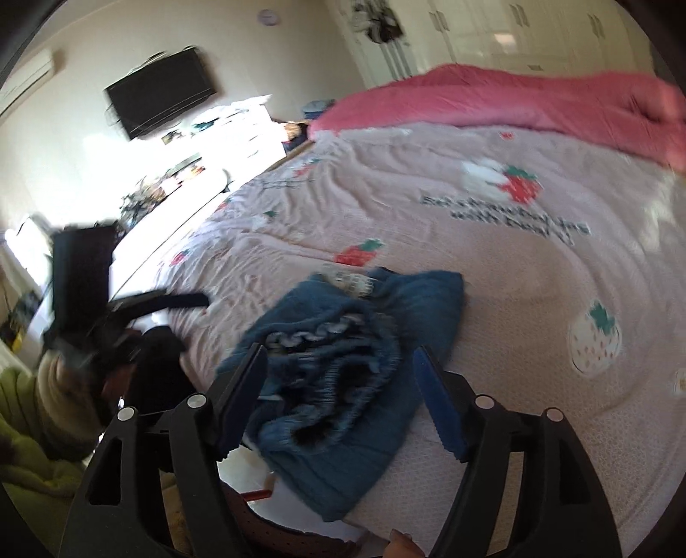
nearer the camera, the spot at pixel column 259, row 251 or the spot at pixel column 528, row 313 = spot at pixel column 528, row 313
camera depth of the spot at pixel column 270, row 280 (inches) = 15
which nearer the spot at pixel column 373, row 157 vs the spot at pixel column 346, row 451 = spot at pixel column 346, row 451
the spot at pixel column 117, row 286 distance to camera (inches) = 42
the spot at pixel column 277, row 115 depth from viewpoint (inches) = 81
